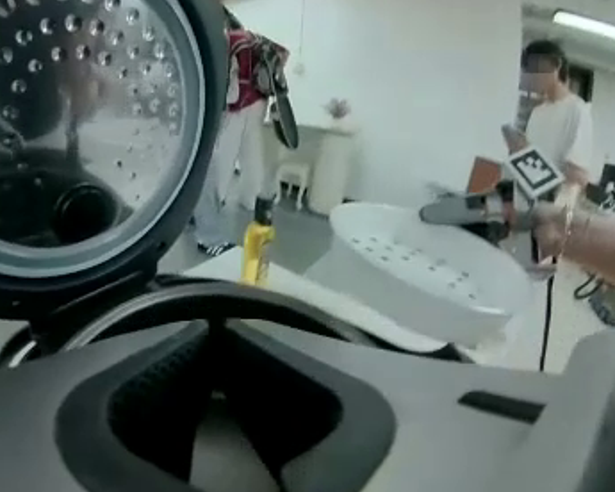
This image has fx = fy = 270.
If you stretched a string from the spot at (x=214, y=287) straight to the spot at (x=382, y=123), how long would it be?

approx. 241 centimetres

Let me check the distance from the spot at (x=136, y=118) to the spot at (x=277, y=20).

approx. 299 centimetres

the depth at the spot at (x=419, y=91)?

approx. 206 centimetres

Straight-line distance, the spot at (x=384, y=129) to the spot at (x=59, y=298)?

approx. 252 centimetres

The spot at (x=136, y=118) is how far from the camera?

approx. 16 centimetres

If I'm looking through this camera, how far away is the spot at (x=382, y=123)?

approx. 227 centimetres

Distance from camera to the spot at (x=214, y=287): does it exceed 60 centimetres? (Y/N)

N

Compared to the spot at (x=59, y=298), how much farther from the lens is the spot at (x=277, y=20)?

approx. 205 centimetres

